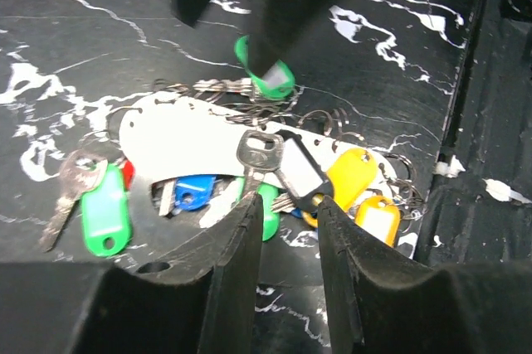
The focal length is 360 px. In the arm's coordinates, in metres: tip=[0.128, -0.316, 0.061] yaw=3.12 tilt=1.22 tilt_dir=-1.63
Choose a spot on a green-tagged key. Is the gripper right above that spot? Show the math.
Green-tagged key: at (104, 201)
Where the gripper would land: (280, 219)
Gap right in the image ≈ -0.091 m
Gap up in the image ≈ 0.007 m
Image right, in the arm's axes = (cos(yaw), sin(yaw)) = (cos(3.12), sin(3.12)) = (-1.000, 0.022)
Image up, in the arm's axes = (-sin(yaw), cos(yaw)) = (-0.022, -1.000)
Move = gap right * image right + gap up * image up = -0.091 * (-1.000, 0.022) + 0.007 * (-0.022, -1.000) = (0.091, -0.009) m
New position = tip + move = (0.128, -0.316) + (0.091, -0.009) = (0.219, -0.325) m
Length of the move = sqrt(0.091^2 + (-0.009)^2) = 0.091 m
Lined up (within 0.02 m)? 0.091 >= 0.02, so no
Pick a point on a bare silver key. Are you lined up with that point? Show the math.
Bare silver key: at (261, 147)
Where the gripper would land: (280, 219)
Gap right in the image ≈ -0.012 m
Gap up in the image ≈ 0.036 m
Image right, in the arm's axes = (cos(yaw), sin(yaw)) = (cos(3.12), sin(3.12)) = (-1.000, 0.022)
Image up, in the arm's axes = (-sin(yaw), cos(yaw)) = (-0.022, -1.000)
Move = gap right * image right + gap up * image up = -0.012 * (-1.000, 0.022) + 0.036 * (-0.022, -1.000) = (0.011, -0.036) m
New position = tip + move = (0.128, -0.316) + (0.011, -0.036) = (0.139, -0.352) m
Length of the move = sqrt(0.011^2 + (-0.036)^2) = 0.038 m
Lined up (within 0.02 m)? 0.038 >= 0.02, so no
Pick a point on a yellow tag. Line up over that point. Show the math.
Yellow tag: at (351, 173)
Where the gripper would land: (280, 219)
Gap right in the image ≈ 0.037 m
Gap up in the image ≈ 0.024 m
Image right, in the arm's axes = (cos(yaw), sin(yaw)) = (cos(3.12), sin(3.12)) = (-1.000, 0.022)
Image up, in the arm's axes = (-sin(yaw), cos(yaw)) = (-0.022, -1.000)
Move = gap right * image right + gap up * image up = 0.037 * (-1.000, 0.022) + 0.024 * (-0.022, -1.000) = (-0.038, -0.023) m
New position = tip + move = (0.128, -0.316) + (-0.038, -0.023) = (0.090, -0.339) m
Length of the move = sqrt((-0.038)^2 + (-0.023)^2) = 0.044 m
Lined up to begin with (within 0.02 m)? 0.044 >= 0.02, so no
